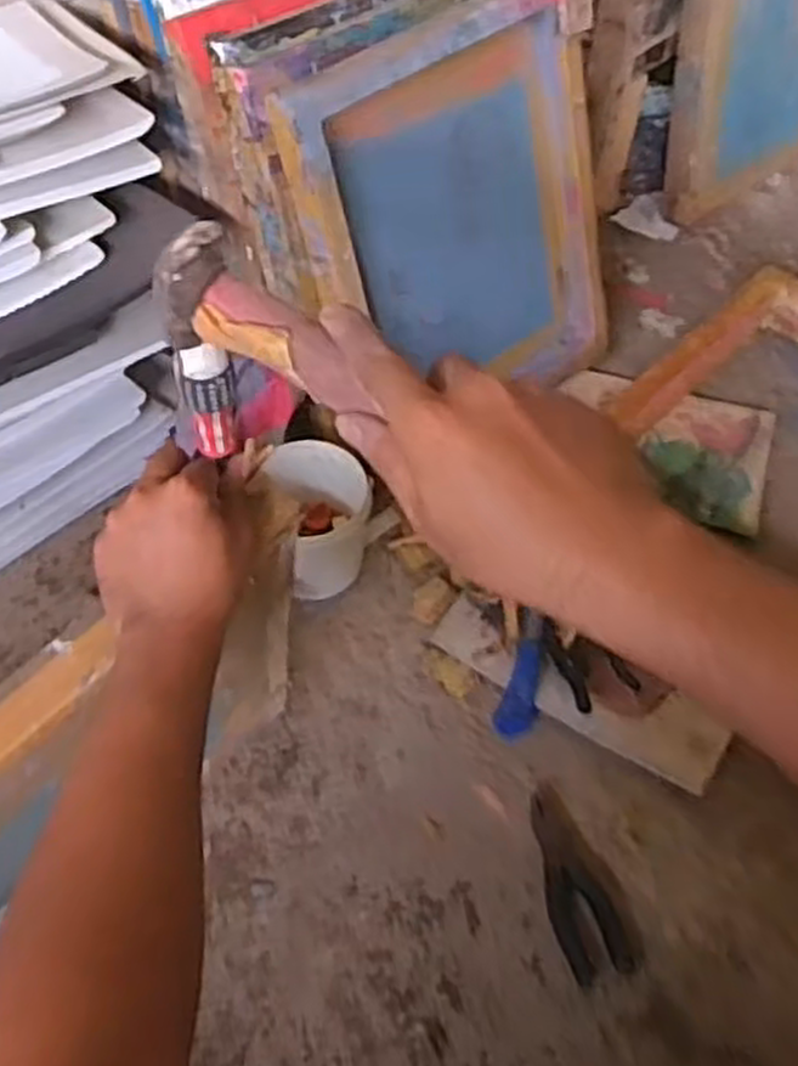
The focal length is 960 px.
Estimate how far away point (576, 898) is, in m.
0.800
